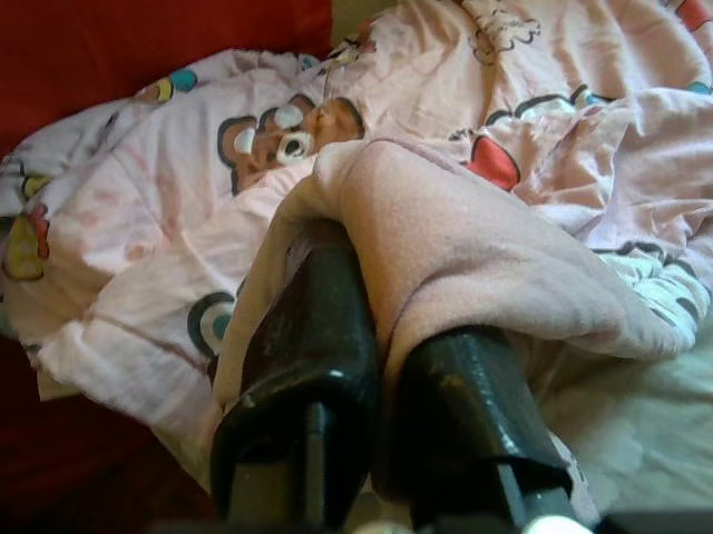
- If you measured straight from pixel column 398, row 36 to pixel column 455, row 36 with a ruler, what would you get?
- It comes to 89 millimeters.
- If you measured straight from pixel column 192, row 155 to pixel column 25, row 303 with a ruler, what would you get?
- It comes to 226 millimeters.
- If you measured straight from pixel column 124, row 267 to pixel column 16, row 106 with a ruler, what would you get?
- It comes to 258 millimeters.
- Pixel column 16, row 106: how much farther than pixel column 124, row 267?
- Around 84 millimeters, I think.
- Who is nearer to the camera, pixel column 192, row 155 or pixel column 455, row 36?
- pixel column 192, row 155
